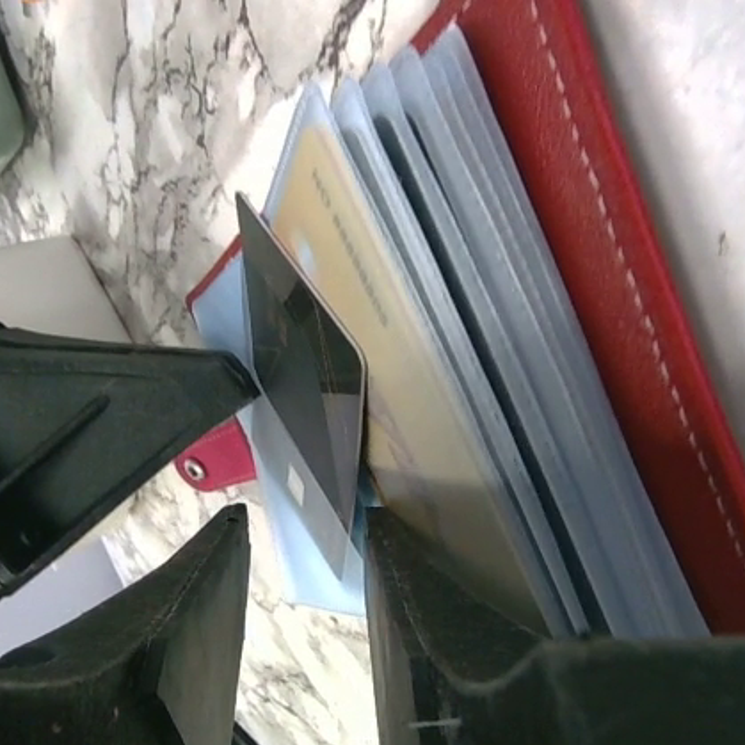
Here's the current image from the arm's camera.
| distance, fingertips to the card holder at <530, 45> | 9.8 centimetres |
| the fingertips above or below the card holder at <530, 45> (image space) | below |
